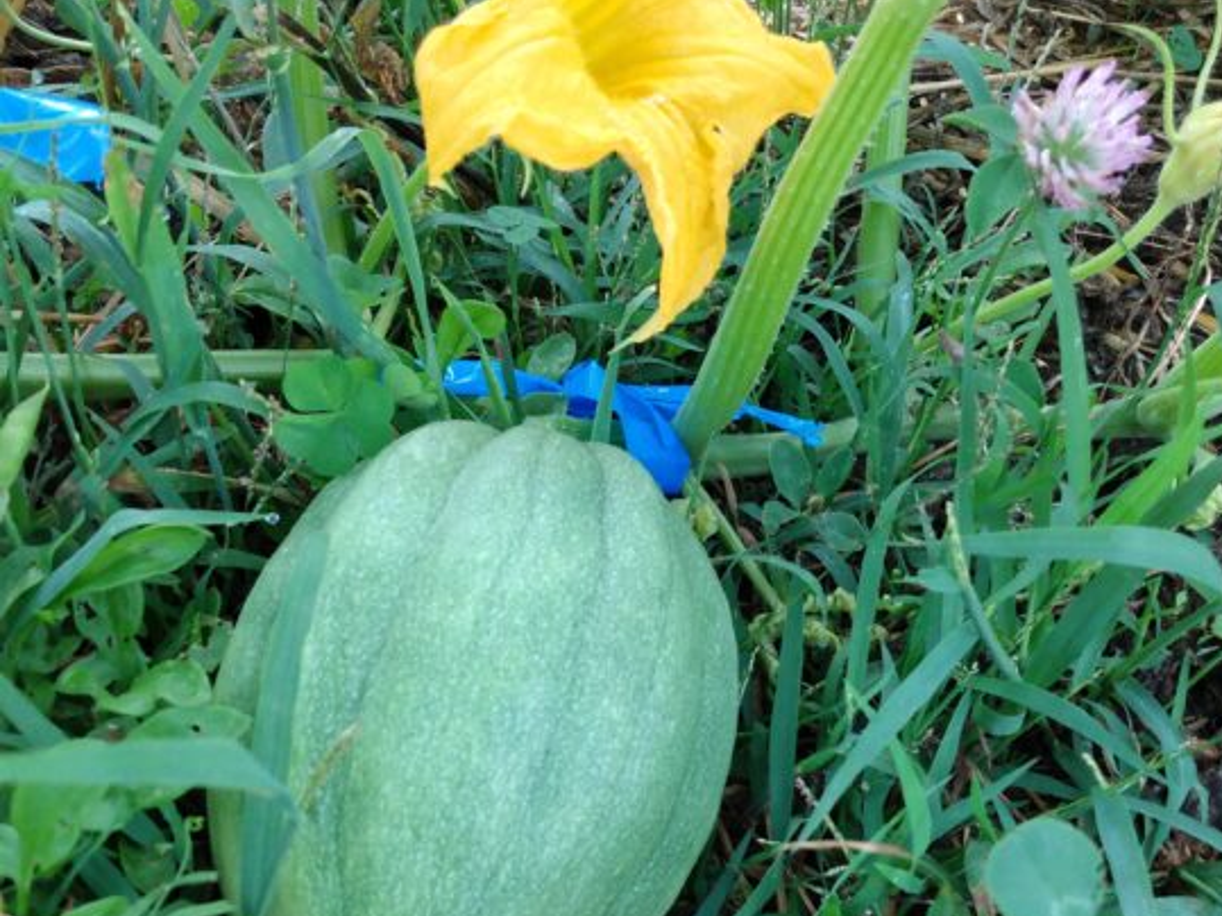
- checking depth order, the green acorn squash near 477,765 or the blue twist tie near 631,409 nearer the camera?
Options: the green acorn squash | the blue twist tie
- the green acorn squash
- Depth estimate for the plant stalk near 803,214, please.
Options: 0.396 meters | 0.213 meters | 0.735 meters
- 0.396 meters
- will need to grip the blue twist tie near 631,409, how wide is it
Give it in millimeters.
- 11 millimeters
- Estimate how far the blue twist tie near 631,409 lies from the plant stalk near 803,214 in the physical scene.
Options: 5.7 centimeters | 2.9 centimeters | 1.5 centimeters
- 5.7 centimeters
